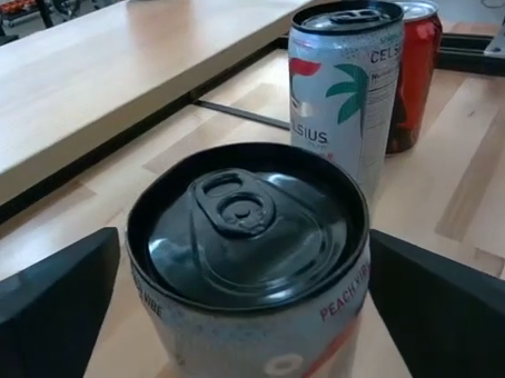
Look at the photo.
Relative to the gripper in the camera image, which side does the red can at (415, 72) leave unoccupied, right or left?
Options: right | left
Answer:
left
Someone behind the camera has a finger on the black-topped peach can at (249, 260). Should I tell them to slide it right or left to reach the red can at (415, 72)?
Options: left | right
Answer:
right
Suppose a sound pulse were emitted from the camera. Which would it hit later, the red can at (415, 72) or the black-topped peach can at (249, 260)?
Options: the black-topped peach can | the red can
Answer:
the red can
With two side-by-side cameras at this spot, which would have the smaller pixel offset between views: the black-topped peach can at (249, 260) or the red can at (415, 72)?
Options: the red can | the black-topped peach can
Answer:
the red can
